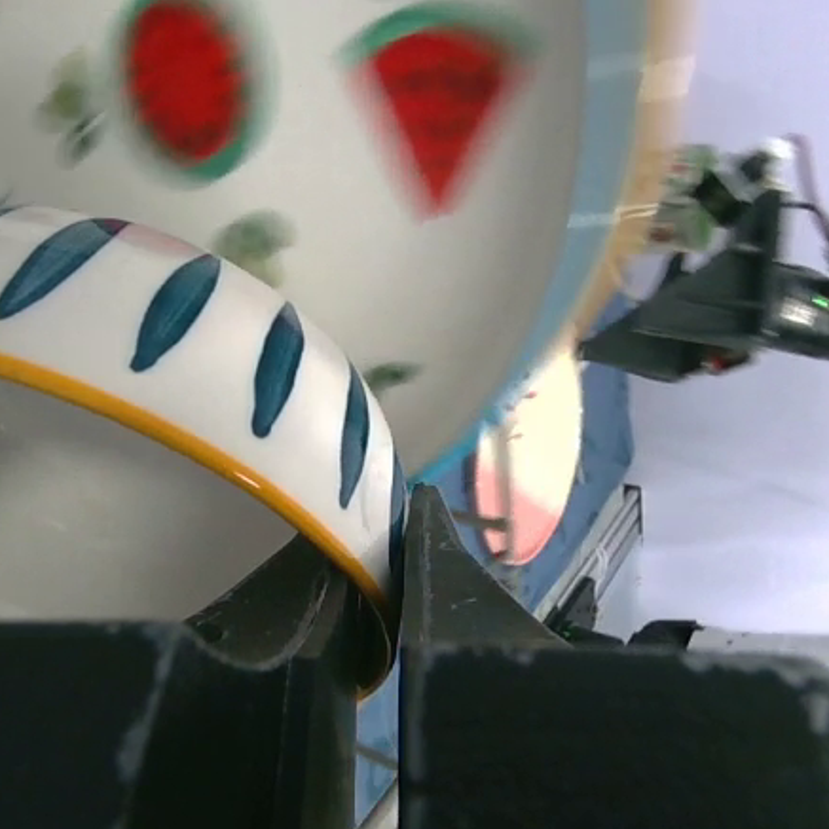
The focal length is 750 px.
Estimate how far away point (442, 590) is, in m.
0.090
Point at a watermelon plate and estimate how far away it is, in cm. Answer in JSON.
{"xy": [442, 65], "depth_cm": 13.9}
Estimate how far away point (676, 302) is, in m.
0.455
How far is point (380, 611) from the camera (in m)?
0.083
